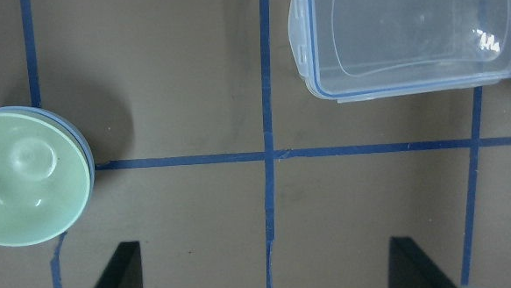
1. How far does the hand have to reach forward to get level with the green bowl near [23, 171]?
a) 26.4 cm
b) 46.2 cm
a)
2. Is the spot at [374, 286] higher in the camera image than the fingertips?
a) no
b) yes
a)
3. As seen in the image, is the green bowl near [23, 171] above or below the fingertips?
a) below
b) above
b)
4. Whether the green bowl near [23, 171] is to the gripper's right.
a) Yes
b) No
b)
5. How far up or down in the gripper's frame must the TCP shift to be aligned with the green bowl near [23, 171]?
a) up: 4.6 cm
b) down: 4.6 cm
b)
